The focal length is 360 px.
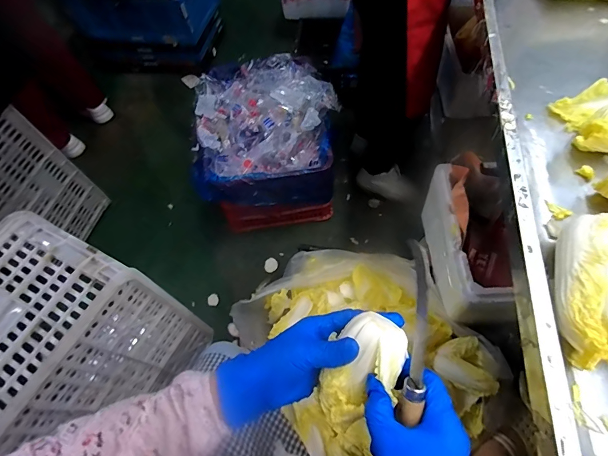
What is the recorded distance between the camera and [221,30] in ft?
6.282

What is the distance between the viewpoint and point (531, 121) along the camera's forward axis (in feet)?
1.731

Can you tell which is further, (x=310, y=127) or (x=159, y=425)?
(x=310, y=127)

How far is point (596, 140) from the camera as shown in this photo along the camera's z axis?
44.4cm

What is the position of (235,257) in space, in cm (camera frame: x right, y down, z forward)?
(-25.0, 10.1, 134.7)

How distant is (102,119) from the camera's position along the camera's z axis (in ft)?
5.829

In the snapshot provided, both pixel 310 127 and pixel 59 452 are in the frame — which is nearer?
pixel 59 452

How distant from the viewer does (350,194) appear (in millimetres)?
1430

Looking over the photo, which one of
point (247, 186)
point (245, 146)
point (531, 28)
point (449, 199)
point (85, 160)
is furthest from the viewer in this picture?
point (85, 160)

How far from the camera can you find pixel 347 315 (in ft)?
1.206

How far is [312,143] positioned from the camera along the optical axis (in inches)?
47.58

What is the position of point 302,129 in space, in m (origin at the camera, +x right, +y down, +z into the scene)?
(-0.004, -0.330, 1.158)

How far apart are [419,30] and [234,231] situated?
0.881m

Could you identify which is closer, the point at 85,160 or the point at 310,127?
the point at 310,127

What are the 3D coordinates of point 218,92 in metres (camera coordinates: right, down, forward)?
(-0.314, -0.505, 1.294)

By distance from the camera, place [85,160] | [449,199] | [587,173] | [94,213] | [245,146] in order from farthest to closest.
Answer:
[85,160], [94,213], [245,146], [449,199], [587,173]

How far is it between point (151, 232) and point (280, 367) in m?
1.264

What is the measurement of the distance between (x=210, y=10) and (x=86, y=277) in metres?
1.502

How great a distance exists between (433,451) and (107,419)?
0.943ft

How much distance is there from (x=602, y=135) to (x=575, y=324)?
0.263m

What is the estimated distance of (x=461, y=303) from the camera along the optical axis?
75.9 cm

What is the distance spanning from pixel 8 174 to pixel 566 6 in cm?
153.3

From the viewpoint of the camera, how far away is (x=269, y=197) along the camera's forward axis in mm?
1193
